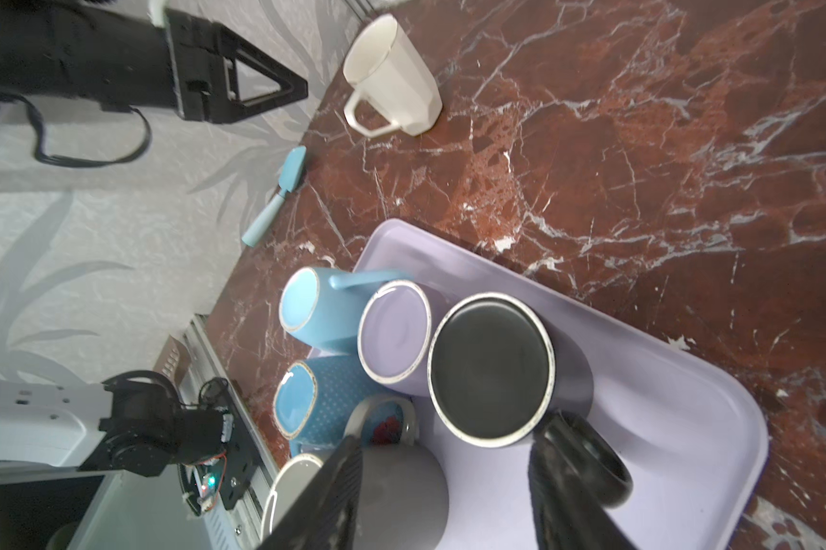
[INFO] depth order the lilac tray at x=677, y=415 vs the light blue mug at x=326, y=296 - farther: light blue mug
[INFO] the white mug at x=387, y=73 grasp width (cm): 10.8
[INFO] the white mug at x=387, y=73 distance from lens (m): 0.359
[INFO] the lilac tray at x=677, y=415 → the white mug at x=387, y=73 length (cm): 38.9
